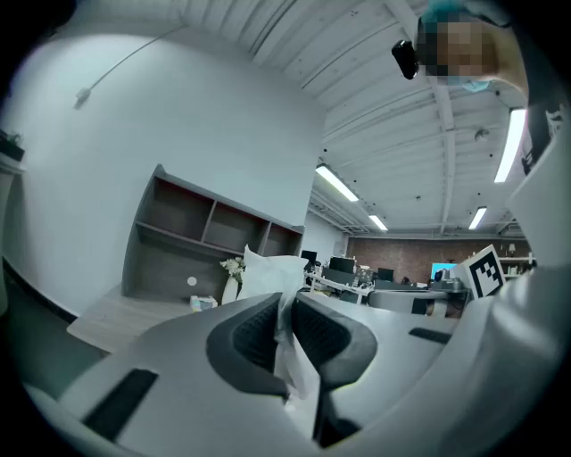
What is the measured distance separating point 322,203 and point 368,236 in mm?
3009

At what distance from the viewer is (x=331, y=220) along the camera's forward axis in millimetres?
4618

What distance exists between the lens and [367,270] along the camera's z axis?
98.64 inches

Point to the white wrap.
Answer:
[268, 272]

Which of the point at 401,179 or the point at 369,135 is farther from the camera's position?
the point at 401,179

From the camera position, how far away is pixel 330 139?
178.4 centimetres

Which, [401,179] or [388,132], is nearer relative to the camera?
[388,132]

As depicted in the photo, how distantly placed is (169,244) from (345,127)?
221.0 cm

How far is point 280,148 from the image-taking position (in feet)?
3.037

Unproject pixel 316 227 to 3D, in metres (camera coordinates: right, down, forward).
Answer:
(1.050, -0.050, 4.579)

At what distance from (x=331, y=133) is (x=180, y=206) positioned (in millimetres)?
2058

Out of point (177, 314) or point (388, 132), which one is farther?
point (388, 132)

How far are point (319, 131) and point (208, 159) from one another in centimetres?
115.4

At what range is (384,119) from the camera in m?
1.137

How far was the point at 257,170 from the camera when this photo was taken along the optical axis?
824 millimetres

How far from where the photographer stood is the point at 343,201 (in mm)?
3617

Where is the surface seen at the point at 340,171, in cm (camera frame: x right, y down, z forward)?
(109.5, -114.5, 248.5)

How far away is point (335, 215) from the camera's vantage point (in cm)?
450.5
